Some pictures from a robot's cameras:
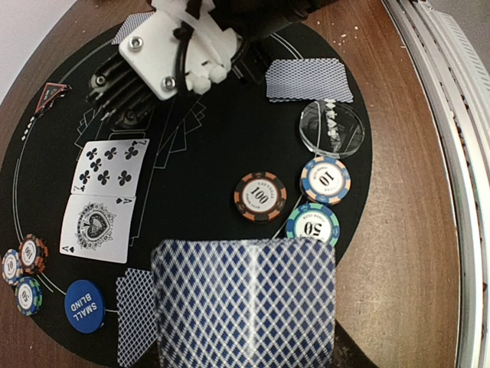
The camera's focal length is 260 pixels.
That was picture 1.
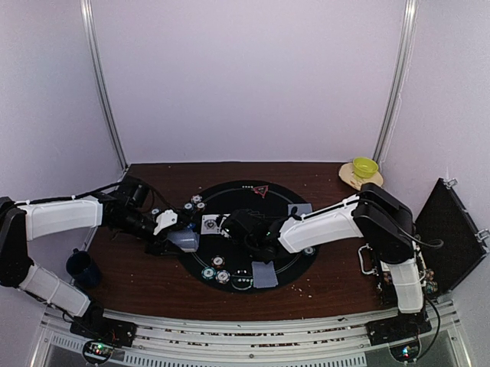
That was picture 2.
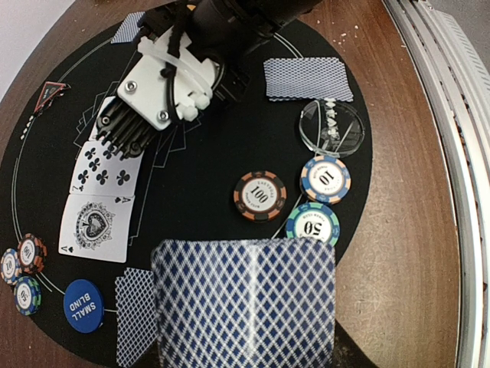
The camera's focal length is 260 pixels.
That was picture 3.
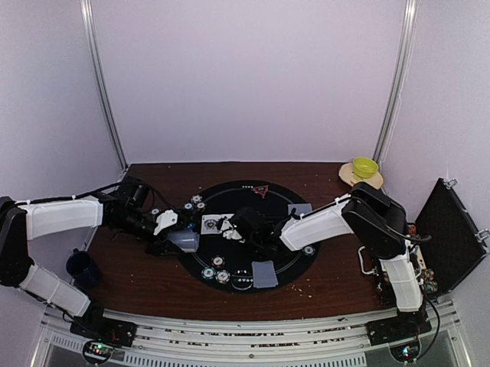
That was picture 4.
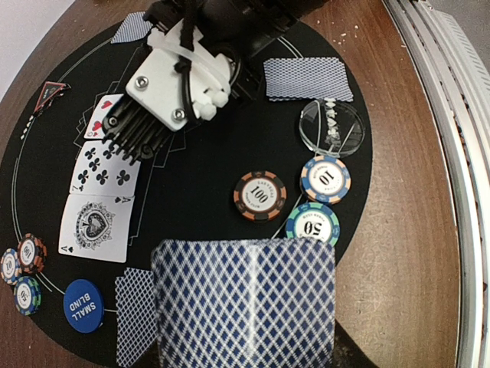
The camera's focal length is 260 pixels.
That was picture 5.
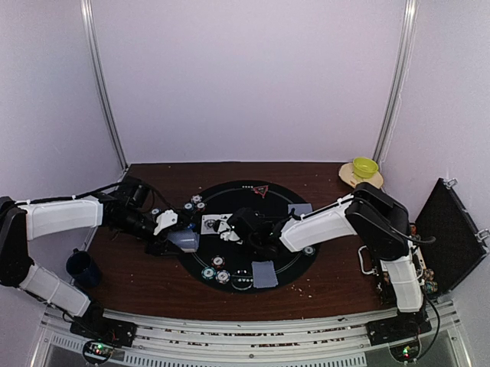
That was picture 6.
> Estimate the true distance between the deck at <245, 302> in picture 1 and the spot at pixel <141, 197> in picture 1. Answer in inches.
Approx. 7 in.
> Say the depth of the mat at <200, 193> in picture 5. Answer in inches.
Approx. 8 in.
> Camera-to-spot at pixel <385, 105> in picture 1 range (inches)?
Approx. 9 in.
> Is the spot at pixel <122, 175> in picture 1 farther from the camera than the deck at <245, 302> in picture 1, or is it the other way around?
The spot at pixel <122, 175> in picture 1.
